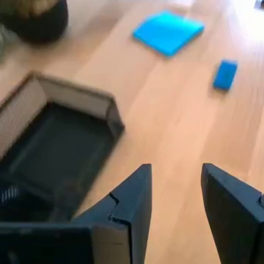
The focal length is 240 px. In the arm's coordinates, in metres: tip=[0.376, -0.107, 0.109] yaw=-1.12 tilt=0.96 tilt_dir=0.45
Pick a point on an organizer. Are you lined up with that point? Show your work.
Organizer: pixel (52, 146)
Where the gripper would land if lowered vertically: (163, 233)
Gap right in the image ~ -0.115 m
Gap up in the image ~ 0.088 m
Image right, in the arm's axes = (cos(yaw), sin(yaw)) = (cos(-1.12), sin(-1.12)) = (0.436, -0.900)
Image up, in the arm's axes = (-sin(yaw), cos(yaw)) = (0.900, 0.436)
Move = gap right * image right + gap up * image up = -0.115 * (0.436, -0.900) + 0.088 * (0.900, 0.436) = (0.029, 0.142) m
Target = tip + move = (0.376, -0.107) + (0.029, 0.142) = (0.405, 0.035) m
Length of the move = sqrt(0.029**2 + 0.142**2) = 0.145 m
Lined up (within 0.02 m)? 0.145 >= 0.02, so no
